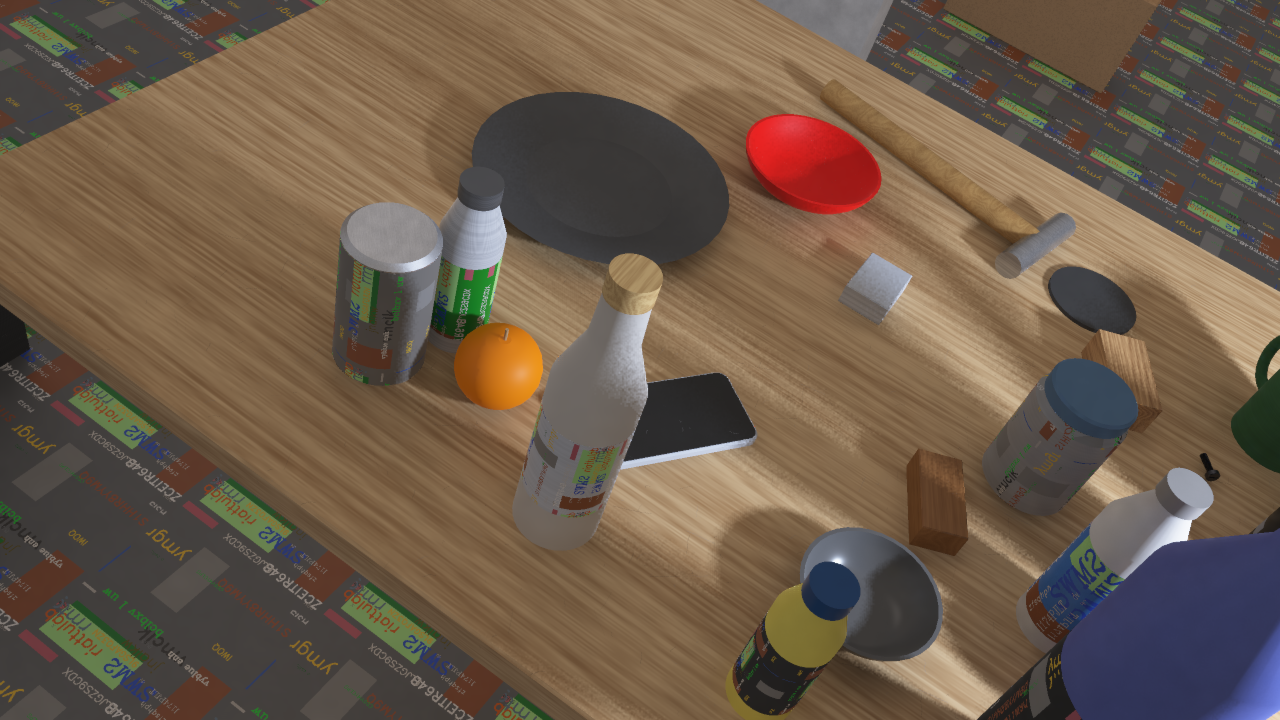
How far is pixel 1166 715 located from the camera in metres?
0.547

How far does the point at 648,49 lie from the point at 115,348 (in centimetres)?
63.1

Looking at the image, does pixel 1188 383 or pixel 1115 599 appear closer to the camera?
pixel 1115 599

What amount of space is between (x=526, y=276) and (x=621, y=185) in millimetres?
153

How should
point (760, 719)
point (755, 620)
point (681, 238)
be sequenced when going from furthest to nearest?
point (681, 238) → point (755, 620) → point (760, 719)

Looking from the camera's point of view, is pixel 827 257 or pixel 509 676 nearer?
pixel 509 676

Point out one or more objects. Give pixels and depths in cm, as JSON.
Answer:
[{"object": "bottle", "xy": [468, 258], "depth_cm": 78.2}, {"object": "block", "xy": [936, 502], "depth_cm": 83.8}]

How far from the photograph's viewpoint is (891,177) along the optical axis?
1142 mm

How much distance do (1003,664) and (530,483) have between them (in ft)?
1.148

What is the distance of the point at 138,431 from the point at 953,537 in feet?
4.439

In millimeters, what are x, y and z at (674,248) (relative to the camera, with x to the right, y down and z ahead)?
(29, -94, 968)

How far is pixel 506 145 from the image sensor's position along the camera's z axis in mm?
1010

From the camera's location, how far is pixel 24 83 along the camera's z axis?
2.187 meters

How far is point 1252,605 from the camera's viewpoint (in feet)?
1.678

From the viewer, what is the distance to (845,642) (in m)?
0.760

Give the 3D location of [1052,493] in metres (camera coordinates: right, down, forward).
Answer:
(0.308, 0.100, 0.857)

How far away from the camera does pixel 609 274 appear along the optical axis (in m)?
0.610

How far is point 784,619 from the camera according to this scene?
64.9cm
